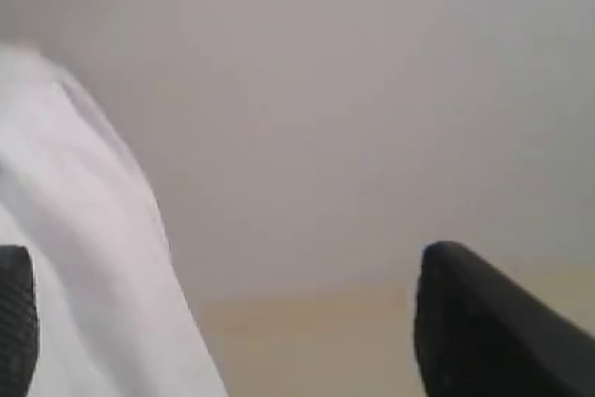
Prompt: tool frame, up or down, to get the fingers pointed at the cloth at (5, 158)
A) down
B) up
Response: A) down

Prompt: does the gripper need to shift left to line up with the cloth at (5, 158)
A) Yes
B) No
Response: A) Yes

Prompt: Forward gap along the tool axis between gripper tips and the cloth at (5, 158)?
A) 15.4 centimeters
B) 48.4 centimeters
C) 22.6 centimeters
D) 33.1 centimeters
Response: A) 15.4 centimeters

